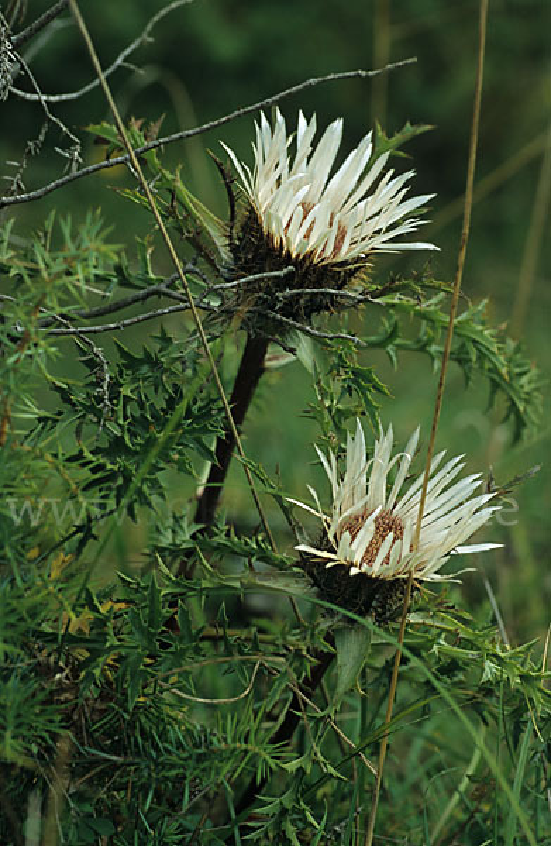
From where this photo was taken, how far away is the brown stem at (238, 416) (inches)?
21
From the camera, how far is the silver thistle flower head at (326, 198) (inches)?
21
need distance the brown stem at (238, 416) to the silver thistle flower head at (326, 198)
(Unit: inches)
3
Work out how far the thin branch at (117, 323) is from the camera's viewpoint. (Unit: inches)
19
Based on this photo, what's the distance between the thin branch at (117, 323) and the green leaf at (350, 659) (inches)?
5
Tell me how far into the scene the flower center disc at (378, 535) sits, measured from the camera. (Unit: inches)
20
Please estimate how far the flower center disc at (378, 535) lies from point (282, 254). (Unit: inches)
4
